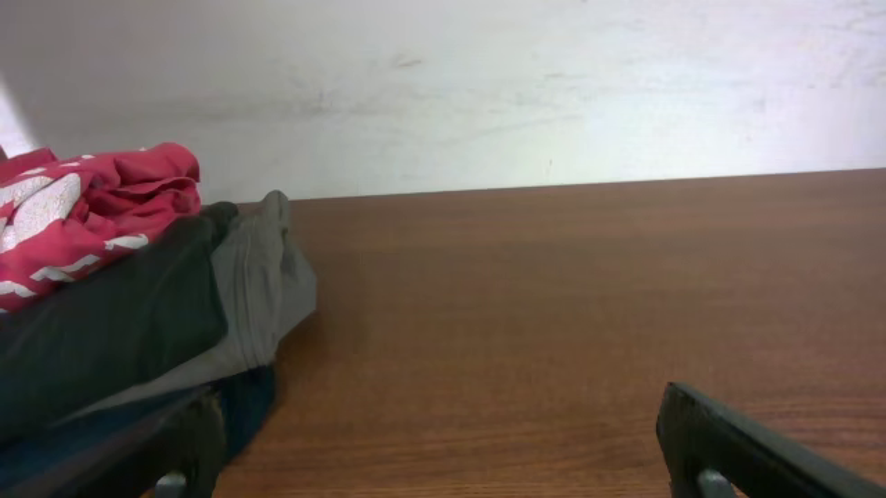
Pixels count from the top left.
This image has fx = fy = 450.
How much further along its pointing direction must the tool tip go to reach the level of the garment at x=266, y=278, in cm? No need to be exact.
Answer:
21
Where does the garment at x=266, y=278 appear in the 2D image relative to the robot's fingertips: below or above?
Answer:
above
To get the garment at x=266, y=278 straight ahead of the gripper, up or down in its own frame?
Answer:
down
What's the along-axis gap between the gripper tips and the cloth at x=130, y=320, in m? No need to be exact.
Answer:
0.13
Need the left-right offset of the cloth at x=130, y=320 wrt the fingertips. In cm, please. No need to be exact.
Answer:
left: 17
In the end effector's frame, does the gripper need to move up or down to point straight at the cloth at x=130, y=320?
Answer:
down
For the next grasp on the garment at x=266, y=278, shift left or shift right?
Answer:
left
